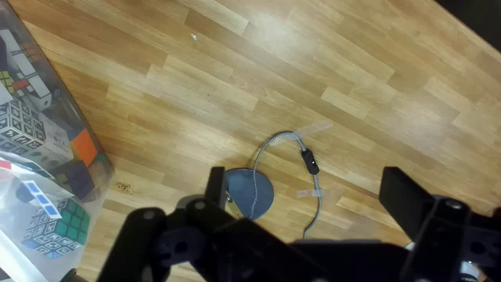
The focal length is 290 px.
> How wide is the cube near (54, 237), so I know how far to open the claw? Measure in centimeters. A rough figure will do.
8 cm
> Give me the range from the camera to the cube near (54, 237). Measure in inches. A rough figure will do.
16 in
